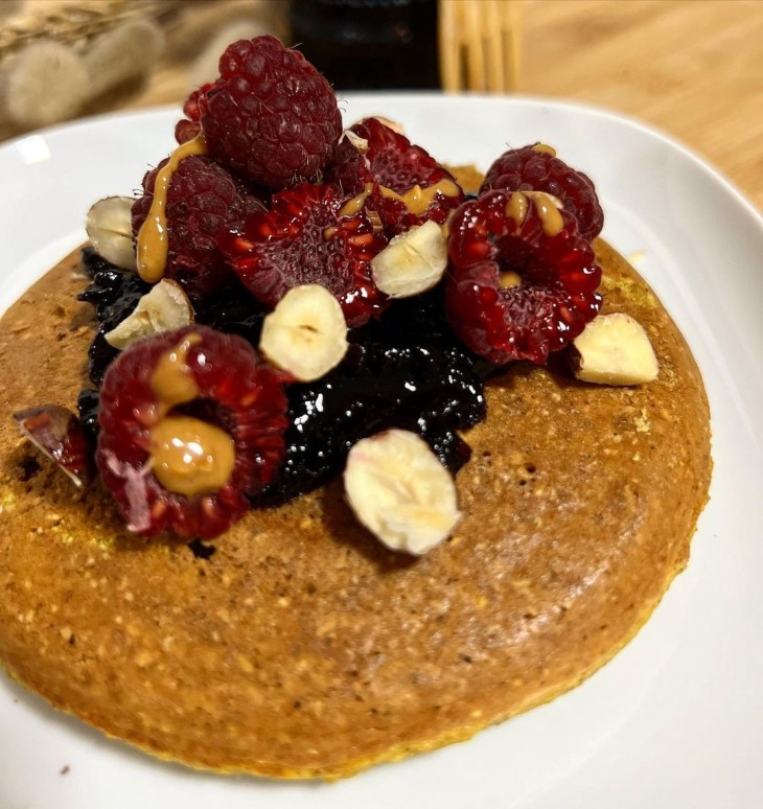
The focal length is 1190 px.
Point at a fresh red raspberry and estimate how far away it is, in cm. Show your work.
Position in the image: (217, 405)
Endpoints: (130, 528), (245, 340)
Apparent size = sqrt((245 - 130)^2 + (528 - 340)^2) = 220 px
True size ≈ 2.2 cm
Depth = focal length * true size / apparent size = 1190 * 2.2 / 220 = 11.9 cm
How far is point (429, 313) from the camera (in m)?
0.133
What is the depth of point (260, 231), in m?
0.127
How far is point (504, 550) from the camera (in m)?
0.130
